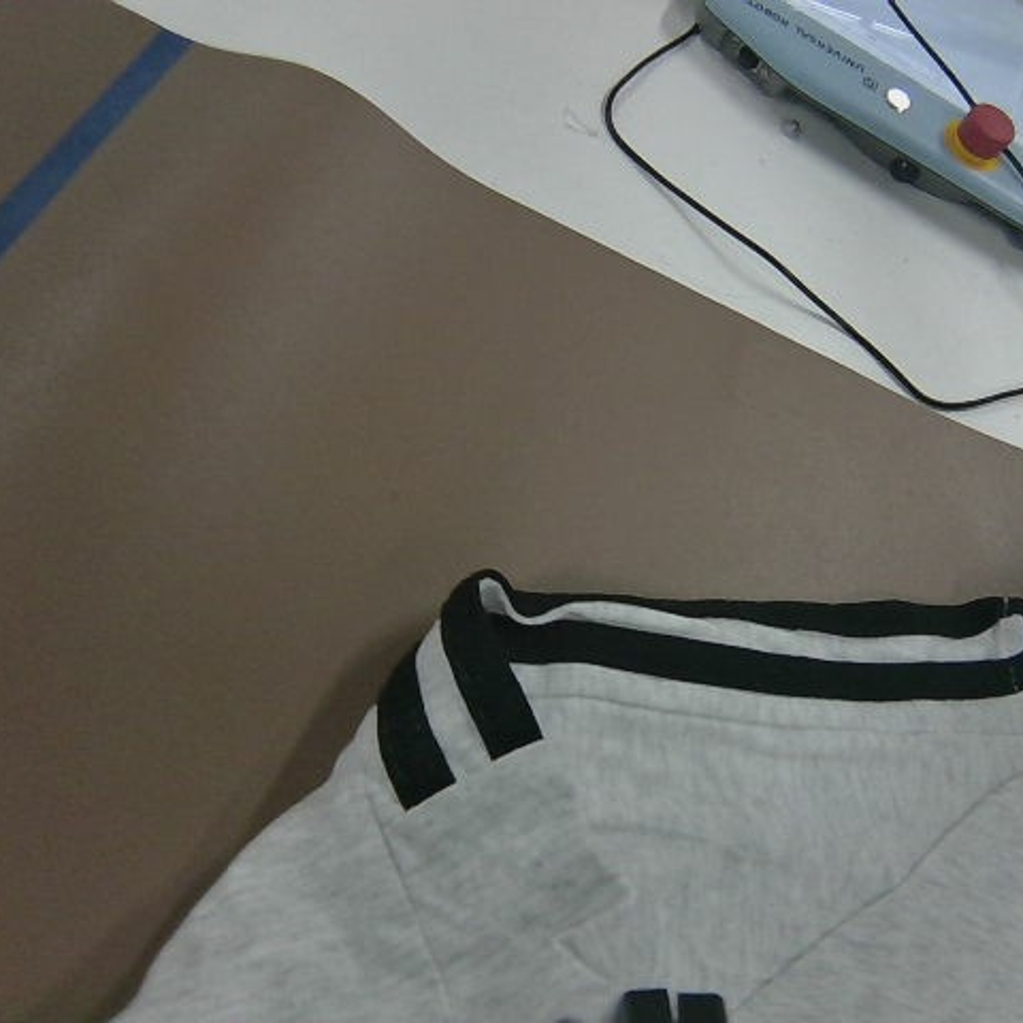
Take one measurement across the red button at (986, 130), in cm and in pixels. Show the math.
Physical span ≈ 2.8 cm
Edge pixels: (967, 150), (1004, 113)
Apparent span = √((1004 − 967)² + (150 − 113)²) = 52 px
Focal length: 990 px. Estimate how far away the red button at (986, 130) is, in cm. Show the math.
Depth = focal length × physical span ÷ apparent span = 990 × 2.8 ÷ 52 = 53.3 cm
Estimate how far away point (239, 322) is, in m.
0.268
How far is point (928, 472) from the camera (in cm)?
33.4
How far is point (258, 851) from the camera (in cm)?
20.2
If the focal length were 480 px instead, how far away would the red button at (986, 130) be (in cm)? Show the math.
Depth = focal length × physical span ÷ apparent span = 480 × 2.8 ÷ 52 = 25.8 cm
